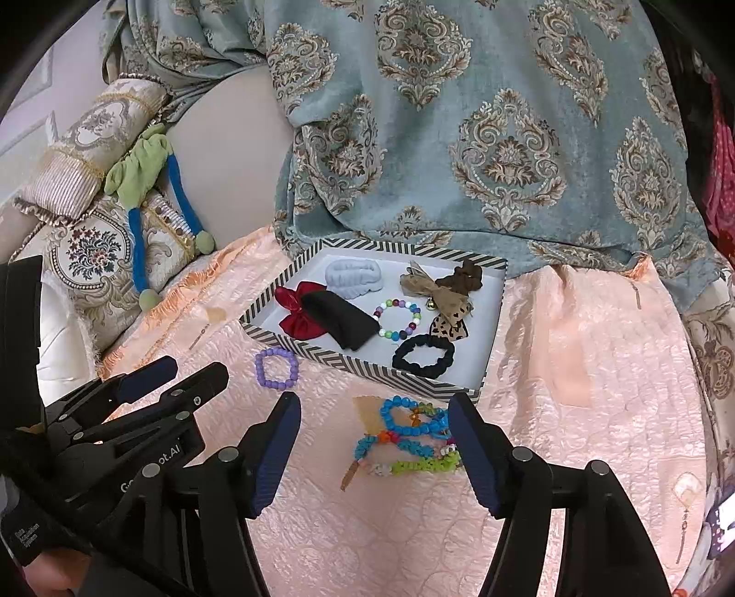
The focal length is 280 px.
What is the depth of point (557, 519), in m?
0.156
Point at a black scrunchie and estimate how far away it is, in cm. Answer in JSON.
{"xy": [437, 340], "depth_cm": 32.0}
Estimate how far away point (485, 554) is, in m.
0.152
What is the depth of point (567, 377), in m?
0.258
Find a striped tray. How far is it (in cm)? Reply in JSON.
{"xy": [399, 380], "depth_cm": 27.9}
